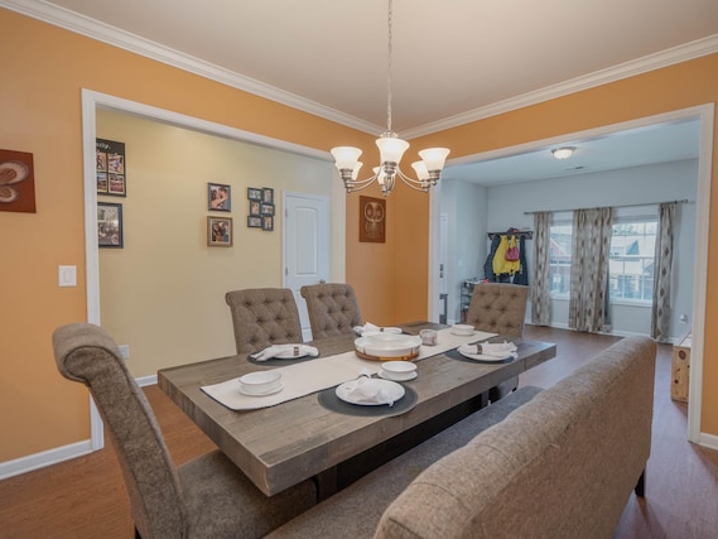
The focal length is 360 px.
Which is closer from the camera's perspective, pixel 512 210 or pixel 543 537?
pixel 543 537

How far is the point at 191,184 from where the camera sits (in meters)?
3.73

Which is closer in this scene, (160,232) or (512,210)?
(160,232)

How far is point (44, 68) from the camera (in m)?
2.18

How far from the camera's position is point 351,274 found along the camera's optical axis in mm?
3843

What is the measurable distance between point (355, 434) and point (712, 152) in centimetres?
285

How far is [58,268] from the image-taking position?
225 cm

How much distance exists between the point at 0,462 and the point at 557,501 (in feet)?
9.29

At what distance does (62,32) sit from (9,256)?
1.35 meters

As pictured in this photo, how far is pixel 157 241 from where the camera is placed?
3.54 m

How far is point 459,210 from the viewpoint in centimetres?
646

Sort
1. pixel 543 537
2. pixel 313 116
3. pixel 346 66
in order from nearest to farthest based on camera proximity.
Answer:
1. pixel 543 537
2. pixel 346 66
3. pixel 313 116

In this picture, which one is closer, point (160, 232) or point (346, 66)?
point (346, 66)

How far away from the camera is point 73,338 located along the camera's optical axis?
92cm

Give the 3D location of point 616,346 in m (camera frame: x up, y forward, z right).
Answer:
(-0.30, 1.37, 1.02)

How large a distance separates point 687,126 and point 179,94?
4843 millimetres

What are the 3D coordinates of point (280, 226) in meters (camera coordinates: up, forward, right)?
(0.52, 4.42, -0.94)

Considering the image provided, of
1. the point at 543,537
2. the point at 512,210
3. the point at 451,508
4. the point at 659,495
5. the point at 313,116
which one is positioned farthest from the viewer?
the point at 512,210

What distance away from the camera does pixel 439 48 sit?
2.39m

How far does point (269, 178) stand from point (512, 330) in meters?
3.19

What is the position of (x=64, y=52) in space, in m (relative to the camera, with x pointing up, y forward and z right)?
(1.29, 2.23, -1.74)

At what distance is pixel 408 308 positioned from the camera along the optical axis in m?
4.15

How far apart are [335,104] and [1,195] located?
2.42 metres
